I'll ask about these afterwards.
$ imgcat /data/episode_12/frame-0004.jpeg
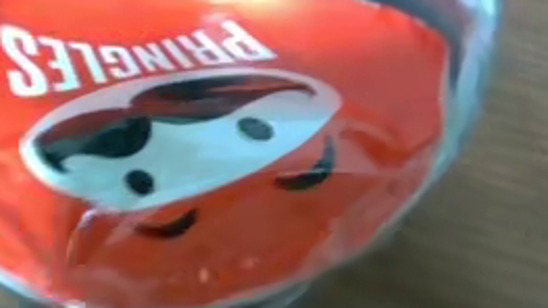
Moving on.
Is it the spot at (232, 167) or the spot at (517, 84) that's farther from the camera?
the spot at (517, 84)
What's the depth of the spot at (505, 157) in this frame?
about 19.2 cm
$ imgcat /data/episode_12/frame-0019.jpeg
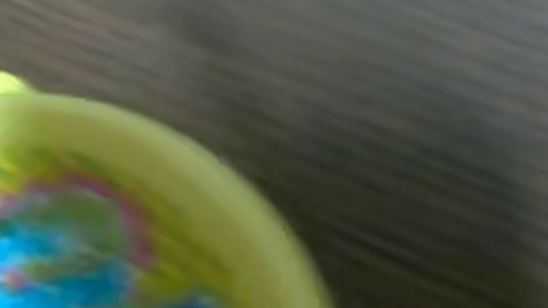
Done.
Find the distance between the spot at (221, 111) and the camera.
about 17.0 cm
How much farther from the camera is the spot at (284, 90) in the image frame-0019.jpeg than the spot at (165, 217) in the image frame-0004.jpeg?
11.5 cm
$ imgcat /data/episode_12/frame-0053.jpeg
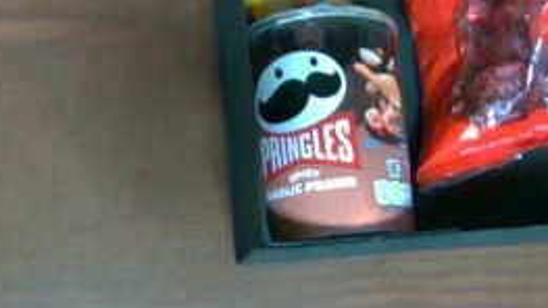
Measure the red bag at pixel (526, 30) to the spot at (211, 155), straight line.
about 15.5 cm
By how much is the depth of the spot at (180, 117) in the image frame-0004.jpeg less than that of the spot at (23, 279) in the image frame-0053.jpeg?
26.2 cm
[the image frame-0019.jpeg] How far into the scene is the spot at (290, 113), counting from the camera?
about 17.4 cm
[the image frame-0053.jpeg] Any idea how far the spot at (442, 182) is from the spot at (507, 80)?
about 5.3 cm
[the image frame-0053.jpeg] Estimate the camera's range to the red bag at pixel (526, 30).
about 34.2 cm
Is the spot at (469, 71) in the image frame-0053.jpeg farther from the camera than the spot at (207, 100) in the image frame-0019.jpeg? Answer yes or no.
yes
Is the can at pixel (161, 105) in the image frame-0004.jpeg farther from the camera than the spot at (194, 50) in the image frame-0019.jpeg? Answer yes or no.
no
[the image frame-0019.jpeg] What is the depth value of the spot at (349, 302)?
about 15.2 cm
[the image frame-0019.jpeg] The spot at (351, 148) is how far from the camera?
about 17.2 cm
